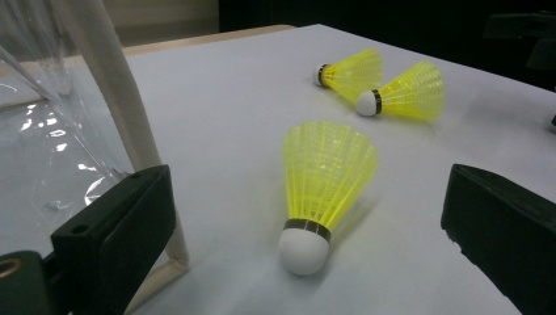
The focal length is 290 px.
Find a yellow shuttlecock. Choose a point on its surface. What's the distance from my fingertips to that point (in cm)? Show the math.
Where the fingertips would meet: at (302, 176), depth ≈ 11.4 cm
Yellow shuttlecock: at (329, 152), depth ≈ 17.1 cm
Forward = object depth − fingertip depth = 17.1 − 11.4 = 5.7 cm
Right of the fingertips ≈ 2.1 cm
Down from the fingertips ≈ -1.0 cm
Total distance = √(forward² + right² + down²) = √(5.7² + 2.1² + (-1.0)²) = 6.2 cm
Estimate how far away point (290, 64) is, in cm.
42.5
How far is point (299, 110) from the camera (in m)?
0.311
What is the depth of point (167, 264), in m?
0.146
